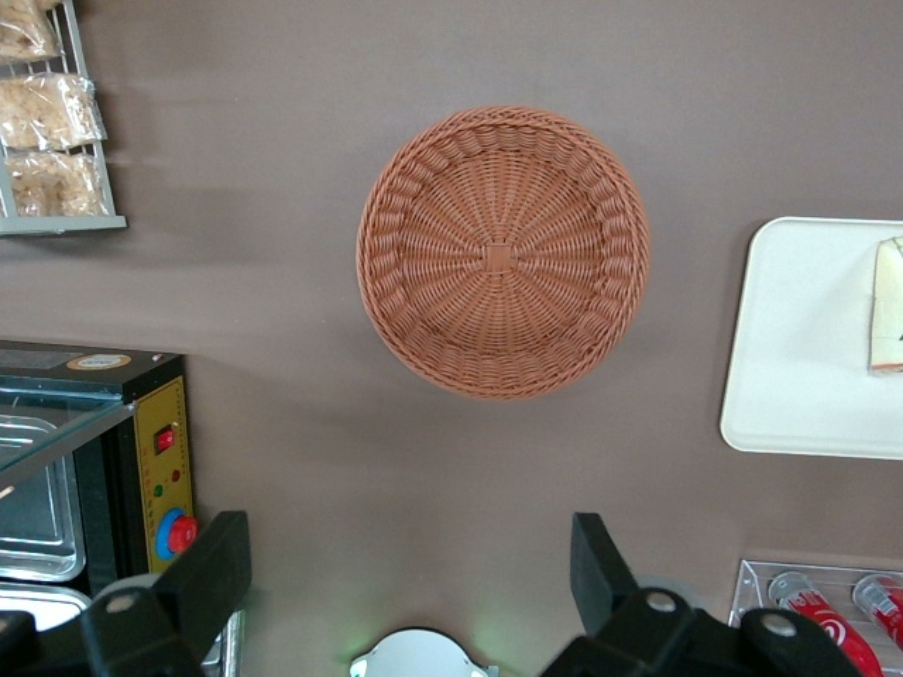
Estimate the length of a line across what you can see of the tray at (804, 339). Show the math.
Actual span ≈ 26.8 cm
Edge pixels: (810, 454), (818, 219)
Span in the image = √((818 - 810)² + (454 - 219)²) = 235 px
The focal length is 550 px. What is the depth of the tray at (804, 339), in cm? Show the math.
Distance from the camera = focal length × actual span / span in the image = 550 × 26.8 / 235 = 62.7 cm
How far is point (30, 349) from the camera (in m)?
0.644
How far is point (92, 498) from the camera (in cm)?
56.4
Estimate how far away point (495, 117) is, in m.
0.514
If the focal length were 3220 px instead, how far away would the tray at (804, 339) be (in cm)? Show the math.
Distance from the camera = focal length × actual span / span in the image = 3220 × 26.8 / 235 = 367.2 cm
